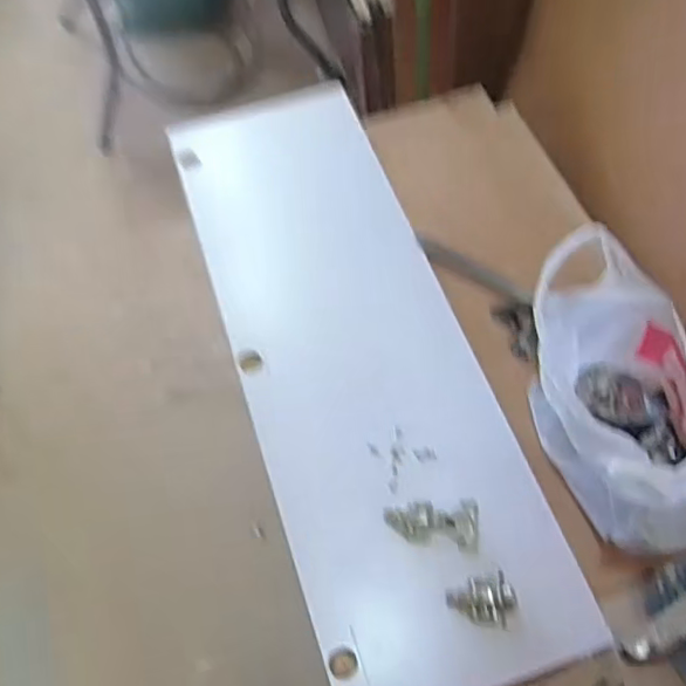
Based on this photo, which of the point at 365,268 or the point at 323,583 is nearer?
the point at 323,583

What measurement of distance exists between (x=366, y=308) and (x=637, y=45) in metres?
0.59

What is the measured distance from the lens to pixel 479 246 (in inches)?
46.07

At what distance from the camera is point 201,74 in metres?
2.35

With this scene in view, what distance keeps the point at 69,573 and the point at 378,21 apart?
1369 millimetres

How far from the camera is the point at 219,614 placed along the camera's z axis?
145.8 cm

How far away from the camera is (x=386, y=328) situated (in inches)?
42.80

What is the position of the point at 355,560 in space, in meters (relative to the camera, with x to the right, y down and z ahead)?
(0.016, 0.278, 0.883)

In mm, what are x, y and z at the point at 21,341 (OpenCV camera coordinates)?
(-780, 1, 1774)

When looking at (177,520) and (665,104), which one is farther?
(177,520)

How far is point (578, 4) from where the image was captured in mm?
1232

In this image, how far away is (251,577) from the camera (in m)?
1.50

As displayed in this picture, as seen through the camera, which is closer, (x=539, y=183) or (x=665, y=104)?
(x=665, y=104)

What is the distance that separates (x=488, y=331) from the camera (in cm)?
106.4

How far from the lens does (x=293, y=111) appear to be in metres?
1.34

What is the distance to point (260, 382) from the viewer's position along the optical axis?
104.4 centimetres

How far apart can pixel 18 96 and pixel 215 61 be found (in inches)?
24.09

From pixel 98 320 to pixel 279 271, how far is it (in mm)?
801

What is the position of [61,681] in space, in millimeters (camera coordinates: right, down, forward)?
(-565, 683, 1406)

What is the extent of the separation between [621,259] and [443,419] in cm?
32.5

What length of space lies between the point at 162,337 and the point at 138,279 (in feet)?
0.69

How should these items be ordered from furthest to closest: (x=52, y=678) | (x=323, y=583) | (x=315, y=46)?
(x=315, y=46), (x=52, y=678), (x=323, y=583)

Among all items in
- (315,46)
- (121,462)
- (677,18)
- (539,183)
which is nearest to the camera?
(677,18)
